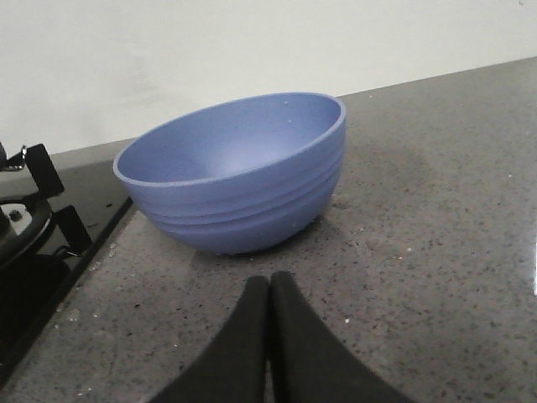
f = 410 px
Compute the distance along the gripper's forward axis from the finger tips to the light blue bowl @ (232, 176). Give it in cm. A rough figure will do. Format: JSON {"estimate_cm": 9}
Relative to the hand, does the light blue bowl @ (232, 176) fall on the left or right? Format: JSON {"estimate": "left"}
